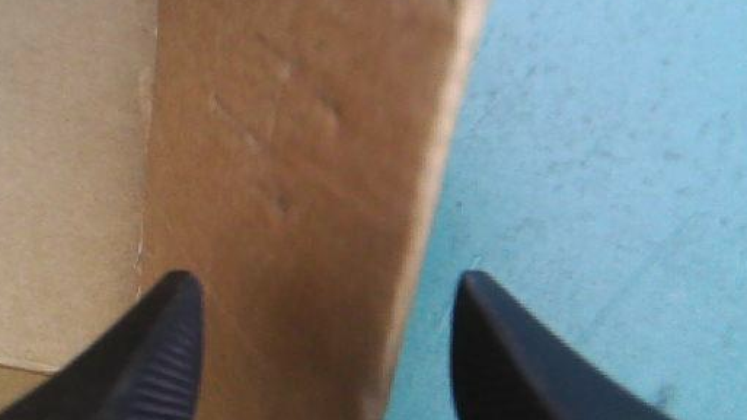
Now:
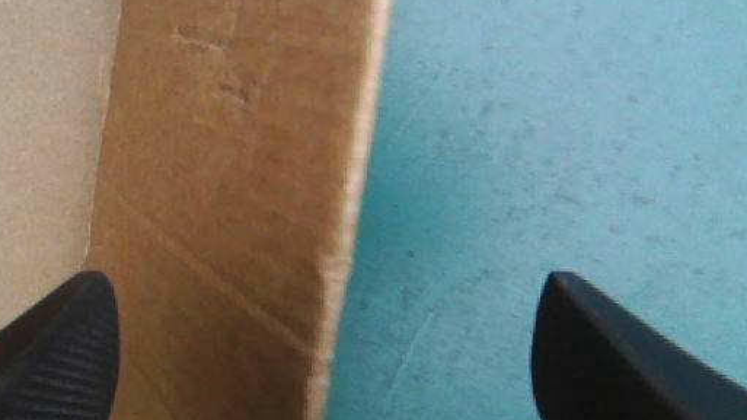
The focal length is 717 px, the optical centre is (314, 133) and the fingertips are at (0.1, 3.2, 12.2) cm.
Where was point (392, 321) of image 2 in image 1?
[441, 266]
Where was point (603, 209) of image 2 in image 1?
[637, 163]
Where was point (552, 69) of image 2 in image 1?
[592, 35]
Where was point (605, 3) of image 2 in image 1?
out of view
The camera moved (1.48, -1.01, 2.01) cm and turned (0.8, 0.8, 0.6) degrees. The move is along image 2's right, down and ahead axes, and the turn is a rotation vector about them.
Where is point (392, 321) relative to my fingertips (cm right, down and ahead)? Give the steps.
Match in image 1: (441, 266)
Lens distortion: small
With the camera's turn undone = (441, 266) rotated by (-0.8, -0.8, -0.6) degrees = (432, 275)
Disparity in y = 275 - 321 = -46 px
Pixels from centre = 275 - 133 = 142 px
Depth = (focal length × move down - pixels from centre × move ahead) / disparity = (717 × (-1.01) - 142 × 2.01) / (-46) = (-724.17 - 285.42) / (-46) = -1009.59 / (-46) = 21.9 cm
Right of the camera = (x - centre x) × depth / focal length = (392 - 314) × 21.9 / 717 = 2.4 cm
Down from the camera = (y - centre y) × depth / focal length = (321 - 133) × 21.9 / 717 = 5.7 cm
From the fingertips = (right, down, depth) - fingertips = (2.4, 5.7, 21.9) - (0.1, 3.2, 12.2) = (2.3, 2.5, 9.7) cm
Would the fingertips close on that exact spot? no
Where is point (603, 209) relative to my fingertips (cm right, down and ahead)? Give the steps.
Match in image 1: (637, 163)
Lens distortion: small
With the camera's turn undone = (637, 163) rotated by (-0.8, -0.8, -0.6) degrees = (626, 170)
Disparity in y = 170 - 209 = -39 px
Pixels from centre = 170 - 133 = 37 px
Depth = (focal length × move down - pixels from centre × move ahead) / disparity = (717 × (-1.01) - 37 × 2.01) / (-39) = (-724.17 - 74.37) / (-39) = -798.54 / (-39) = 20.5 cm
Right of the camera = (x - centre x) × depth / focal length = (603 - 314) × 20.5 / 717 = 8.3 cm
Down from the camera = (y - centre y) × depth / focal length = (209 - 133) × 20.5 / 717 = 2.2 cm
From the fingertips = (right, down, depth) - fingertips = (8.3, 2.2, 20.5) - (0.1, 3.2, 12.2) = (8.2, -1.0, 8.3) cm
Would the fingertips close on that exact spot? no
